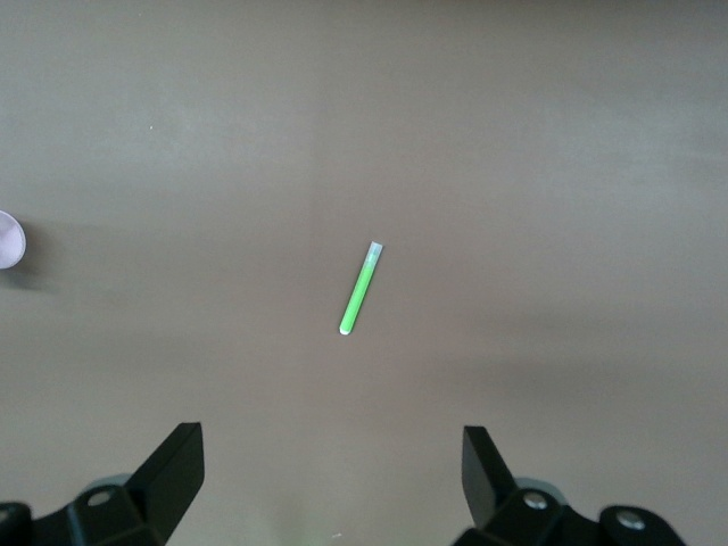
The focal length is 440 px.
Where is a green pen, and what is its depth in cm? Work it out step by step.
Position in the image: (375, 249)
Edge pixels: (343, 333), (377, 243)
Size in the image = √((377 - 343)² + (333 - 243)²) = 96 px
Actual size ≈ 13.1 cm
Depth = focal length · actual size / size in the image = 440 · 13.1 / 96 = 60.0 cm
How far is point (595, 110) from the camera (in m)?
0.56
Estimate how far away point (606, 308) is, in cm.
60.0
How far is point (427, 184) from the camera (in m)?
0.58
